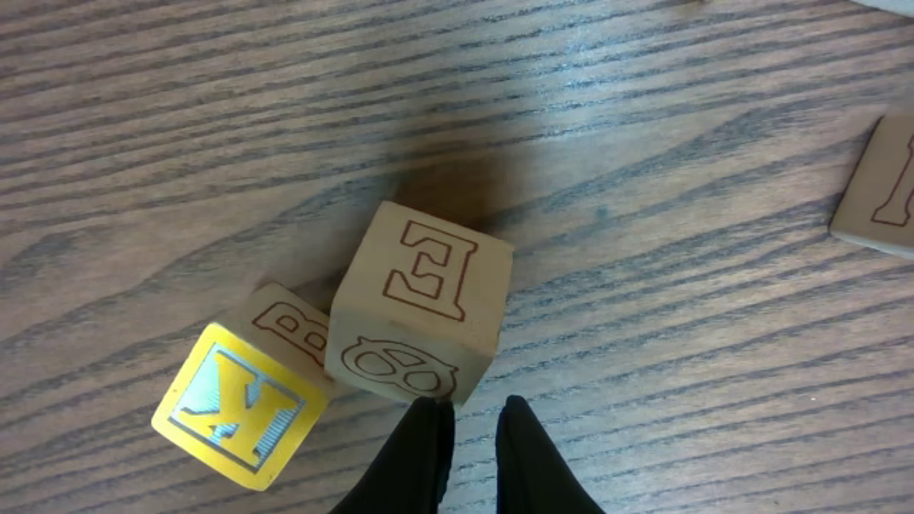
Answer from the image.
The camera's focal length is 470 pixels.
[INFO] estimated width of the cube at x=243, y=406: 3 centimeters
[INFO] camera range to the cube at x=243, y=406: 10 centimeters
